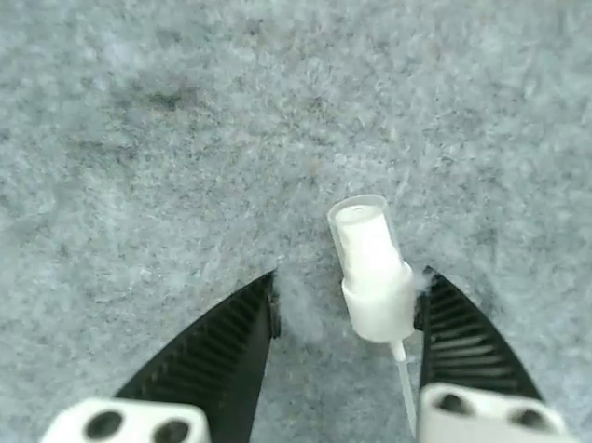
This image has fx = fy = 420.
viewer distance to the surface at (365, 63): 11.8 cm
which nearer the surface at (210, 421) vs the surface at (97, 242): the surface at (210, 421)
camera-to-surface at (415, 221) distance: 13.6 cm
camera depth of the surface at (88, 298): 14.4 cm
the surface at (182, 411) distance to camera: 7.6 cm
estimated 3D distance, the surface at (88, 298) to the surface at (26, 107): 6.3 cm
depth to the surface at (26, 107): 12.0 cm
